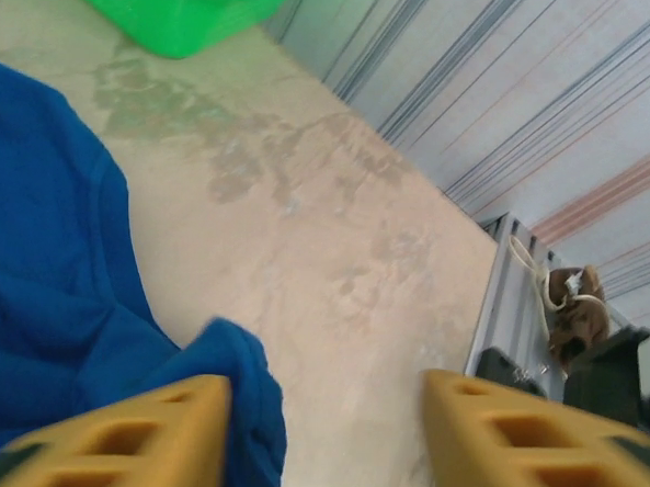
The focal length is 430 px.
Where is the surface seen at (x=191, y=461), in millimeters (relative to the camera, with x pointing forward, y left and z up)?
(72, 23, -37)

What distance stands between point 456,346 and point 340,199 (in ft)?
0.527

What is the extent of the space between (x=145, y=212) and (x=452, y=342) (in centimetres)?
26.2

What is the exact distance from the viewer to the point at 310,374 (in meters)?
0.280

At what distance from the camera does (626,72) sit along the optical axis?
1.318 feet

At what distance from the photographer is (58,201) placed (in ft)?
0.733

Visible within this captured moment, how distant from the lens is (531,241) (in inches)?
20.63

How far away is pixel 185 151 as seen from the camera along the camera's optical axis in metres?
0.318

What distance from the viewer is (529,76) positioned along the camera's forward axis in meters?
0.437

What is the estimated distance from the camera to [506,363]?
0.370 meters

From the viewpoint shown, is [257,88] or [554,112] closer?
[257,88]

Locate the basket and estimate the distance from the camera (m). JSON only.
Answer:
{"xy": [180, 1], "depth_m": 0.291}

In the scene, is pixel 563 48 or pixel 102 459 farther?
pixel 563 48

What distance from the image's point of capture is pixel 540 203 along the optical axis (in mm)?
508

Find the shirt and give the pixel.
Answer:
[235,375]

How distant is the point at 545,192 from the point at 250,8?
37.7cm

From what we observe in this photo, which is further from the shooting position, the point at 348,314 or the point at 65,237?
the point at 348,314

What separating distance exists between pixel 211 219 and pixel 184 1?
0.154 m

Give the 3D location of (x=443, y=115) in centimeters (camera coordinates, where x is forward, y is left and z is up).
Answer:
(49.7, -13.8, 14.9)
